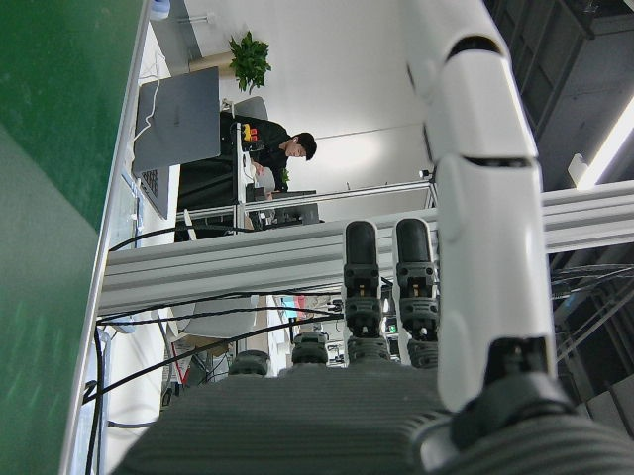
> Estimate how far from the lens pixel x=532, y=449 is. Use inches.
2.7 in
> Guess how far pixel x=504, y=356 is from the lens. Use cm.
8.5 cm
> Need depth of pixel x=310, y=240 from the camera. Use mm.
495 mm
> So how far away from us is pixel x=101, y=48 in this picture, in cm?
38.3 cm
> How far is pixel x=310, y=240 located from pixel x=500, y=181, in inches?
15.6 in
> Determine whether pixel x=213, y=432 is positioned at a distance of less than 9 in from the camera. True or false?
true
